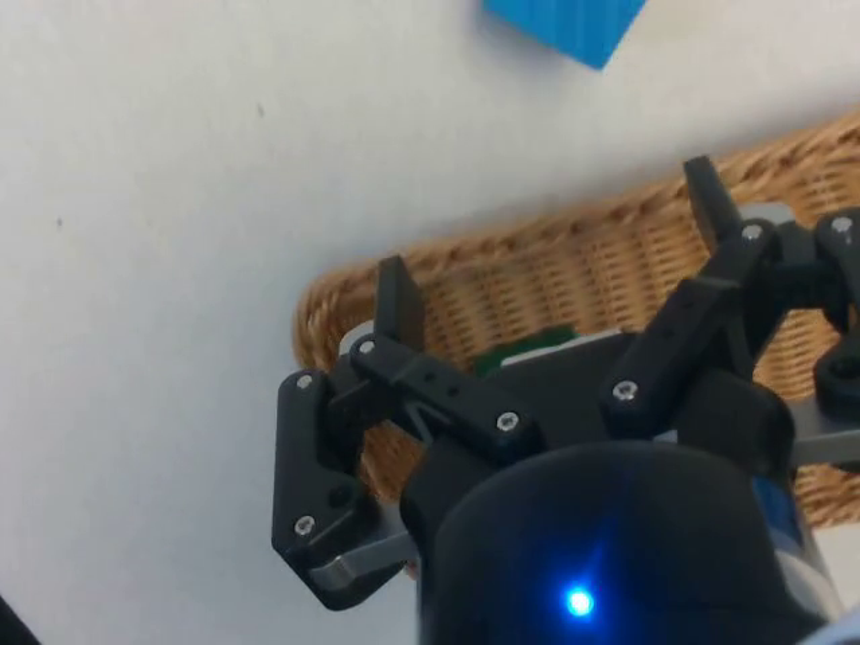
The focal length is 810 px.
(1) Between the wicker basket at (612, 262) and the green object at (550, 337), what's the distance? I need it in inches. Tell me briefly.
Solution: 1.8 inches or so.
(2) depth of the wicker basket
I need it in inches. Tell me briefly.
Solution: 14.7 inches or so.
